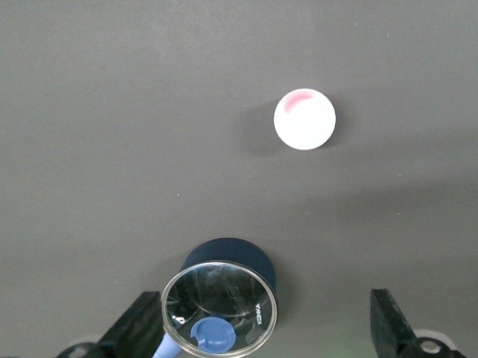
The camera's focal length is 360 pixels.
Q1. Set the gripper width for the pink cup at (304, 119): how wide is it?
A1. Close to 7.8 centimeters.

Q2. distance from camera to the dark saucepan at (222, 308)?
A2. The camera is 52.8 centimeters from the dark saucepan at (222, 308).

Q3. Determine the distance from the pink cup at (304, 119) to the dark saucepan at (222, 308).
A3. Roughly 30.2 centimeters.

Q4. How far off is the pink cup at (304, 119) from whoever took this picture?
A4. Roughly 45.5 centimeters from the viewpoint.

